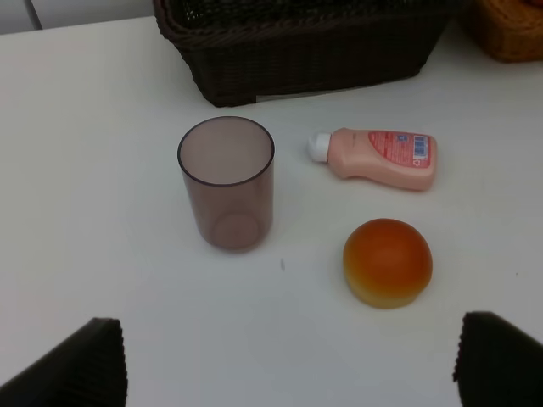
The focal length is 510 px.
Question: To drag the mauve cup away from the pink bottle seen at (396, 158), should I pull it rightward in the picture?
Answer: no

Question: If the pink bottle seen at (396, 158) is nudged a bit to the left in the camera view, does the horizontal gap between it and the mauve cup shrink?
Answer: yes

